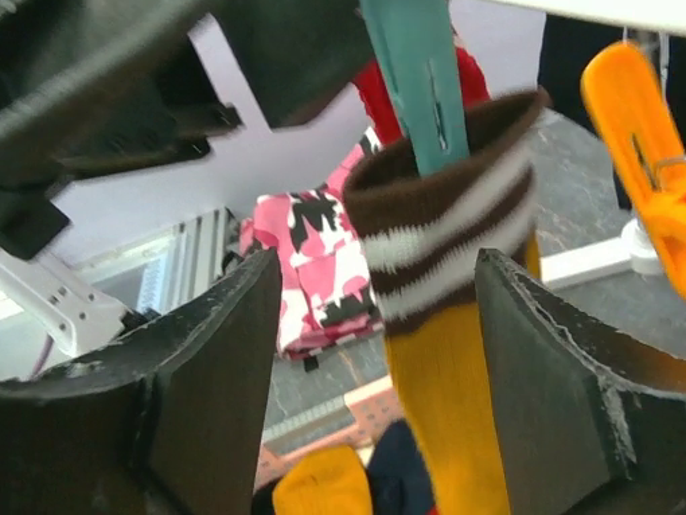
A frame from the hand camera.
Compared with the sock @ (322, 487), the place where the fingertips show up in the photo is higher.
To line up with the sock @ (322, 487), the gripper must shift left.
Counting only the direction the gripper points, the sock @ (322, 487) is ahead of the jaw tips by 3.7 centimeters.
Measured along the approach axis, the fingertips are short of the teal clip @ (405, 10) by 4.9 centimeters.
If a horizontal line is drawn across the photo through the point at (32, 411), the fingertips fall above it.
